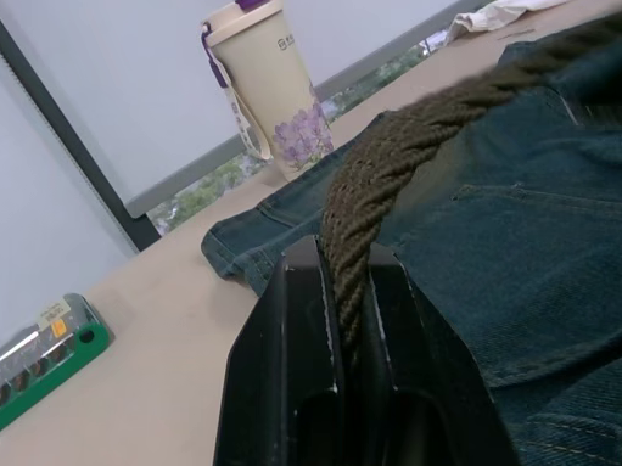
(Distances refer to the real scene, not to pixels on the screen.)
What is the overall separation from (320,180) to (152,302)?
18.8cm

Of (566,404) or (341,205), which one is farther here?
(566,404)

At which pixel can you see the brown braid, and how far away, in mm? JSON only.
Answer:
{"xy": [360, 198], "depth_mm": 78}

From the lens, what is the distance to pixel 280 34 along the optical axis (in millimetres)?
439

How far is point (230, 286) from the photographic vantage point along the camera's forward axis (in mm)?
374

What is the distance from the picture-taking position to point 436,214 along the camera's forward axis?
312 millimetres

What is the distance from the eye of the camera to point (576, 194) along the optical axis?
265 mm

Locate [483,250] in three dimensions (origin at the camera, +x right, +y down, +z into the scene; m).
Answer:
(0.093, 0.009, 0.264)

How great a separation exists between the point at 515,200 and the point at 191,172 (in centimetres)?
56.5

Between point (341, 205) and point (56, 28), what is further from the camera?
point (56, 28)

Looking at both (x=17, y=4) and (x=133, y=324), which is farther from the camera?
(x=17, y=4)

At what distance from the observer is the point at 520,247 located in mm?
252

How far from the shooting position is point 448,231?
0.292 metres

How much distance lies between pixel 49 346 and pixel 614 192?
402 millimetres

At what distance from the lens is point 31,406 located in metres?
0.349

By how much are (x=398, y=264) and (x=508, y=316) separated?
16.1cm

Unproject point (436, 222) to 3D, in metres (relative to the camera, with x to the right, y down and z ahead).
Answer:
(0.079, -0.007, 0.306)

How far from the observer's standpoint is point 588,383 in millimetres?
167
